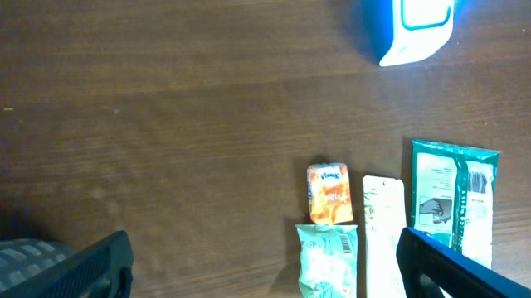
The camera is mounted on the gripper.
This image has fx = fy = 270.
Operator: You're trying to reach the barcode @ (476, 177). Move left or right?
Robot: Right.
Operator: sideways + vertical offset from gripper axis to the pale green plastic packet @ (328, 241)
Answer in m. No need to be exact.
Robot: Right 0.08 m, down 0.19 m.
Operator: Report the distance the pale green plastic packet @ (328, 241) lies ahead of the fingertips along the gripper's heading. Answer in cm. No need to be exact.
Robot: Approximately 19 cm.
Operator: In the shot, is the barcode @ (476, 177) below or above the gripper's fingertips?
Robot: Above.
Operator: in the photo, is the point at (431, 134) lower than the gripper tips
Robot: No.
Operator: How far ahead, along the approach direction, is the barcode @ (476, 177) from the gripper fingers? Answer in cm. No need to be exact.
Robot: Approximately 27 cm.
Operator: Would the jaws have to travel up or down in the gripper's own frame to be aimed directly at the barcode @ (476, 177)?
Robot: Down.
